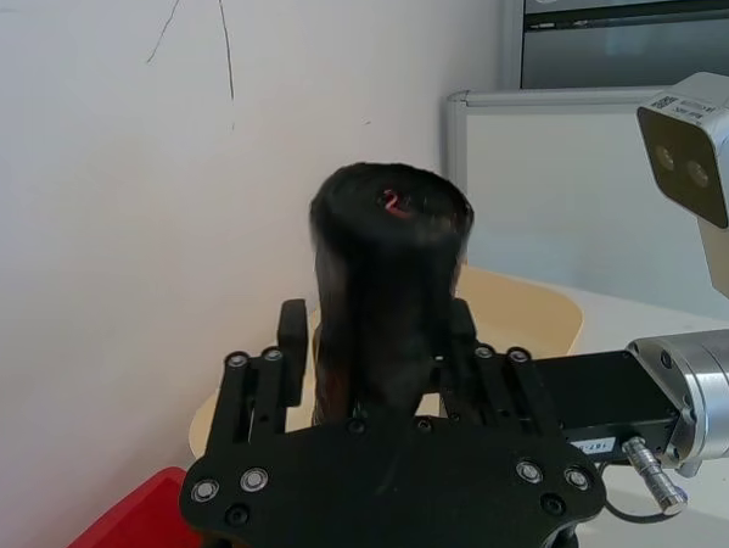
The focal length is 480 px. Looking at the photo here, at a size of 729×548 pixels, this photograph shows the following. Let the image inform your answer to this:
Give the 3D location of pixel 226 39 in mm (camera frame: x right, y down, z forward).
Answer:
(-114, -194, 396)

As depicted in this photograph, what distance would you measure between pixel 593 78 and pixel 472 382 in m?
0.991

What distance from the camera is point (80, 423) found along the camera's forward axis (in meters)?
0.360

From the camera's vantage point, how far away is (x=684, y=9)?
84.2 cm

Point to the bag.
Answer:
[388,284]

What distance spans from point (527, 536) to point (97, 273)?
34.6 centimetres

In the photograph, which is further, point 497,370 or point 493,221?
point 493,221

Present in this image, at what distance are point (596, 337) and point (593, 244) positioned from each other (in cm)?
23.2

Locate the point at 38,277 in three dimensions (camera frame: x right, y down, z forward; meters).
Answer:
(-0.215, 0.002, 0.315)

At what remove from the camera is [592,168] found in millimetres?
727

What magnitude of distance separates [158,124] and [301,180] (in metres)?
0.176

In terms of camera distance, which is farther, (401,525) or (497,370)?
(497,370)

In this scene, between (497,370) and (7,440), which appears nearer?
(497,370)

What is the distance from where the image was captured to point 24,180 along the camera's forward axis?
0.297 metres

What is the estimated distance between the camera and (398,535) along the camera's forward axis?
0.297 ft

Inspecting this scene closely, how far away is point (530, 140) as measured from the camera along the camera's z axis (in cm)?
74.3

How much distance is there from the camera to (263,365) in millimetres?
149

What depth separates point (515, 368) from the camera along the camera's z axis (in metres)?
0.147
